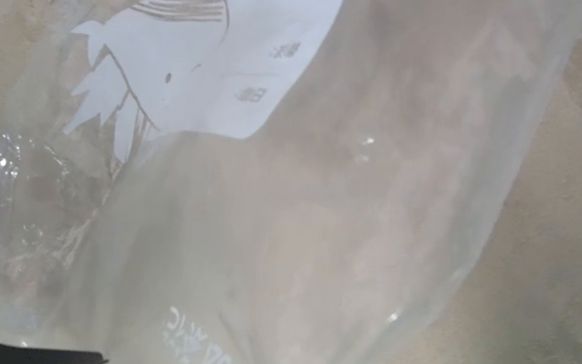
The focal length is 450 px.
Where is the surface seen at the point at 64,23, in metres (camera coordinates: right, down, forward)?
(-0.124, -0.080, 0.249)

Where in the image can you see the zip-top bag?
(273, 164)

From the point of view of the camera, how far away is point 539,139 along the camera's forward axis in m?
0.22

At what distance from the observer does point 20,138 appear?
236 millimetres

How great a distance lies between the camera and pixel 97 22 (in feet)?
0.81

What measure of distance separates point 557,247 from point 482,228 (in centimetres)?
3.4

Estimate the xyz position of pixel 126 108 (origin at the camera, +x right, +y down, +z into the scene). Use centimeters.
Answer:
(-8.6, -3.5, 23.6)

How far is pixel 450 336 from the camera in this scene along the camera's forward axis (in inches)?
8.11

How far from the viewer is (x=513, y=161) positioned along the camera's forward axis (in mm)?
221

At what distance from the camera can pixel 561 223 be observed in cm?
21.3

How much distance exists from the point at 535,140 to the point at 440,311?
9.0 centimetres

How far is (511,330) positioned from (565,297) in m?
0.03

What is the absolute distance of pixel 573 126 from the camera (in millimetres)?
222

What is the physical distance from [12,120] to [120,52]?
0.07m

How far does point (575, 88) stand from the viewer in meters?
0.23
